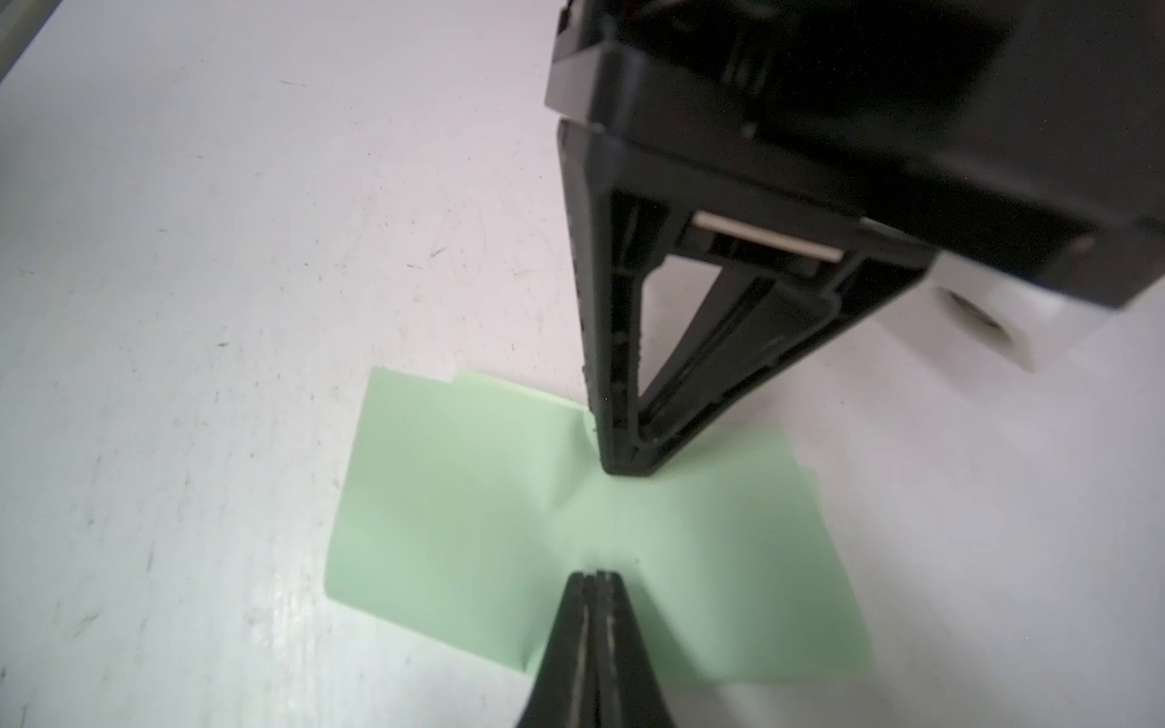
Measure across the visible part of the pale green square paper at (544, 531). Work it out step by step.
Physical size ≈ 13.7 cm
Edge pixels: (341, 493), (852, 590)
Apparent size = √((852 - 341)² + (590 - 493)²) = 520 px
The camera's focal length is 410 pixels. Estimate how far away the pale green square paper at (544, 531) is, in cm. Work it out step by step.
Depth = focal length · physical size / apparent size = 410 · 13.7 / 520 = 10.8 cm
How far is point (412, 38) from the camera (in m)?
0.26
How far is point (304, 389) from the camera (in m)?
0.12
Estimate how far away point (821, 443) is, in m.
0.13
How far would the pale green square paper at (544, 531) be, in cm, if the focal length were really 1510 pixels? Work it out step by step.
Depth = focal length · physical size / apparent size = 1510 · 13.7 / 520 = 39.8 cm
